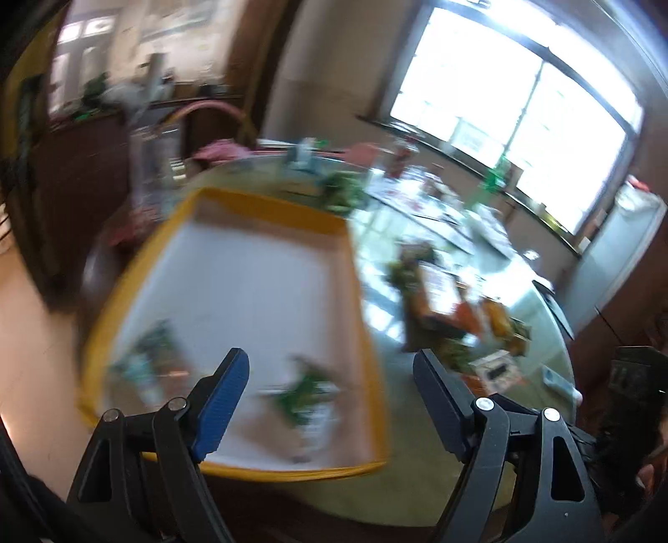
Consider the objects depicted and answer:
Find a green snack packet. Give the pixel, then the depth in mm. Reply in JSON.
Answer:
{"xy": [307, 395], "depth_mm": 184}

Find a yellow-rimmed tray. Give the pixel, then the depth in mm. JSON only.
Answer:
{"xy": [334, 224], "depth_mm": 341}

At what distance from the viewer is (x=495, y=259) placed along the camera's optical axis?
58.6 centimetres

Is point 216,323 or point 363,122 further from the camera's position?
point 363,122

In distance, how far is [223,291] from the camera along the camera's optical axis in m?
0.235

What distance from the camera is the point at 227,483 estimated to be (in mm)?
135

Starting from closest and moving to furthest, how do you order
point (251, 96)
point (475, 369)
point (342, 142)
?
point (475, 369) → point (251, 96) → point (342, 142)

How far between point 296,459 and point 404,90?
1.832m

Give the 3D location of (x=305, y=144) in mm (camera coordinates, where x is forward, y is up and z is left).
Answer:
(439, 262, 49)

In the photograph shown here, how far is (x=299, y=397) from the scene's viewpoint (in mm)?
181

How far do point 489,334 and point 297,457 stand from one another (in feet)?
1.034

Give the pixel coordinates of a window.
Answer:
(509,109)

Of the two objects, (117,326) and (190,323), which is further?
(190,323)

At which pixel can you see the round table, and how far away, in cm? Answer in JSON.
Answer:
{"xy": [418, 472], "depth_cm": 17.8}

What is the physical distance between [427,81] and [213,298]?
5.757 feet

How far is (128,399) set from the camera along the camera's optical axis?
126 mm

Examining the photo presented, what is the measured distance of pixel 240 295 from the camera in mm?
241

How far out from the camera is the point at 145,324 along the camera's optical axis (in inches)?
6.89

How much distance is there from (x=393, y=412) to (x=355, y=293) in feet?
0.413

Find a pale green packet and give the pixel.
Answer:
(150, 359)

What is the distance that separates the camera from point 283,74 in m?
1.303

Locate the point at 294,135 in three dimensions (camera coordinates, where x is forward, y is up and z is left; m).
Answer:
(1.610, 1.051, 0.266)
